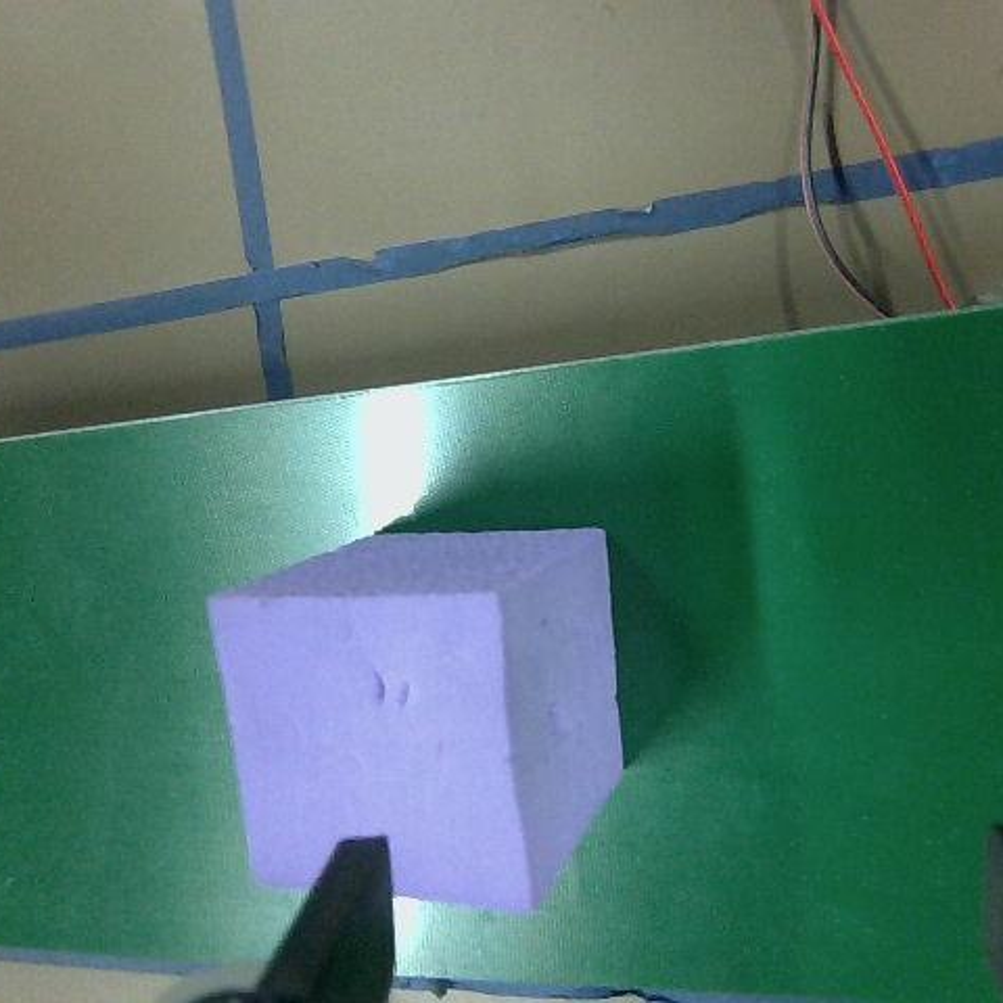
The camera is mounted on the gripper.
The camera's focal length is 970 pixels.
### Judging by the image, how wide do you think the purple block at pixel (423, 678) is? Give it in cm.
8.0cm.

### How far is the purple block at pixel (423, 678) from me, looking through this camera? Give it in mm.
176mm.

